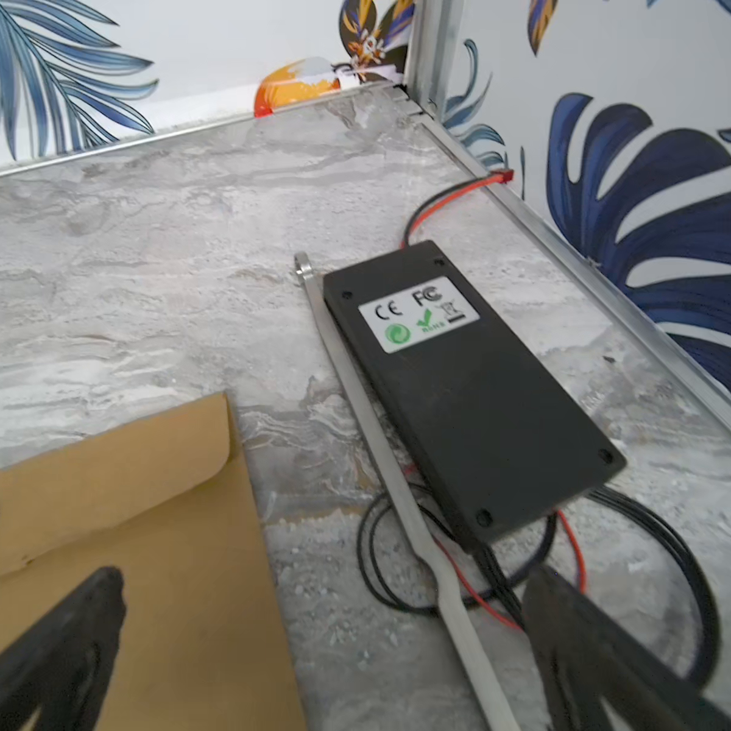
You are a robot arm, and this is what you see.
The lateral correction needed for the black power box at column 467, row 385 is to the right.
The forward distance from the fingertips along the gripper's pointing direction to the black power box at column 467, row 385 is 98 mm.
